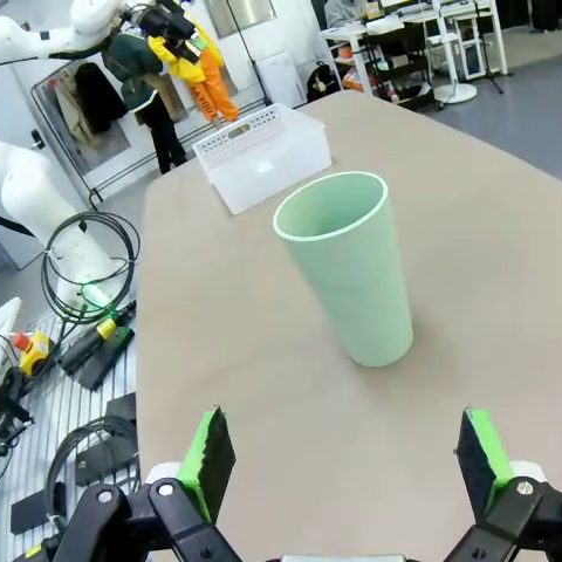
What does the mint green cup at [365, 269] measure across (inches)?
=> I'd estimate 2.8 in.
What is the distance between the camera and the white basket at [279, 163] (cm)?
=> I'd say 65.1 cm.
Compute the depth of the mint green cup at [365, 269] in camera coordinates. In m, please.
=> Looks like 0.297 m.
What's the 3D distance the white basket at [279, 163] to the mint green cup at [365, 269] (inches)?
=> The distance is about 16.5 in.
